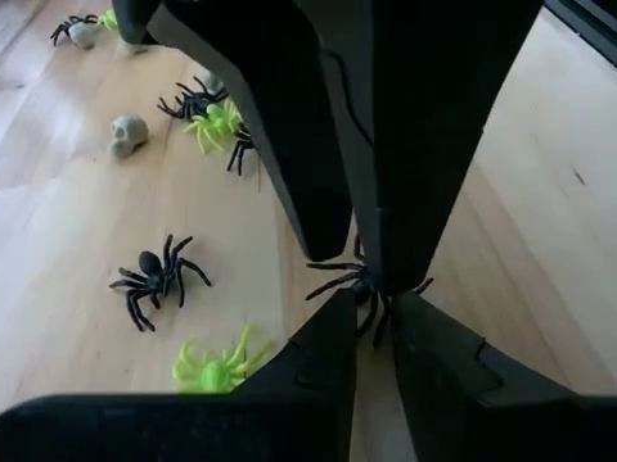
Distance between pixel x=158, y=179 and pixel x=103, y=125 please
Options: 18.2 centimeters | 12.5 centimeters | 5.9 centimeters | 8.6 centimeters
5.9 centimeters
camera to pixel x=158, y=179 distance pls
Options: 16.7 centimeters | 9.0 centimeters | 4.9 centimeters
16.7 centimeters
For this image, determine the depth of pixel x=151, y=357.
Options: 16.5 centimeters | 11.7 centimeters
11.7 centimeters
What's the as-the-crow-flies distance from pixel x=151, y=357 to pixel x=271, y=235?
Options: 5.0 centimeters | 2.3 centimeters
5.0 centimeters
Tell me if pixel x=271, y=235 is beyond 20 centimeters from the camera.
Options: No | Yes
No
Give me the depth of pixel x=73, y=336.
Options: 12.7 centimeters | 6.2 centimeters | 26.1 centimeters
12.7 centimeters
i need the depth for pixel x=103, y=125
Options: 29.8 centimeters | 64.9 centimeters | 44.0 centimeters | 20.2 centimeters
20.2 centimeters
